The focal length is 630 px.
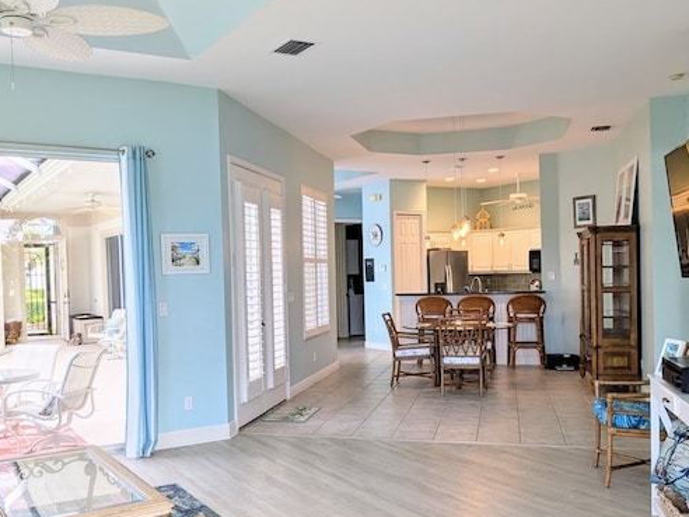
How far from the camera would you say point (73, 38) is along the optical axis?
3.04 m

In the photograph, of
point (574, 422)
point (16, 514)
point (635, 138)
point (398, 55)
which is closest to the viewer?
point (16, 514)

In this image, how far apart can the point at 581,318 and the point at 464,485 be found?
189 inches

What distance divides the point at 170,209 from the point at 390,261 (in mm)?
6193

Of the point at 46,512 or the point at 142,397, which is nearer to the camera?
the point at 46,512

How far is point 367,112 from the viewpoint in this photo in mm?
6217

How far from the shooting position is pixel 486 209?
1302cm

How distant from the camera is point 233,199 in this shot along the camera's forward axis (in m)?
5.59

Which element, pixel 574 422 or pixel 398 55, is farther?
pixel 574 422

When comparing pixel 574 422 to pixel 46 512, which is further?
pixel 574 422

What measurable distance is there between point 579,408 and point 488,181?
21.7 feet

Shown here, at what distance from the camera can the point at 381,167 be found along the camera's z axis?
9804 mm

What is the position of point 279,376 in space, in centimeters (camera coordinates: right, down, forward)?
(-69, 125, 657)

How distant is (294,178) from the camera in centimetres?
728

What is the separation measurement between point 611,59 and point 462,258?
23.6ft

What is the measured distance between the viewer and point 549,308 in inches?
358

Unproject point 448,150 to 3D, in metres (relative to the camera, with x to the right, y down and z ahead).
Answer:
(1.45, -1.50, 8.92)

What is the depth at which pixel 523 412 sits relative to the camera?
5955mm

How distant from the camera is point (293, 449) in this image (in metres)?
4.91

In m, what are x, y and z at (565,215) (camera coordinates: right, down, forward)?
(3.08, -0.60, 9.02)

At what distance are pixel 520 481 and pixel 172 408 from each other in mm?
2706

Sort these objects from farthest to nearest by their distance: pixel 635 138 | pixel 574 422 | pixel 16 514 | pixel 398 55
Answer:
pixel 635 138, pixel 574 422, pixel 398 55, pixel 16 514

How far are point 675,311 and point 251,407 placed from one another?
3.98 metres
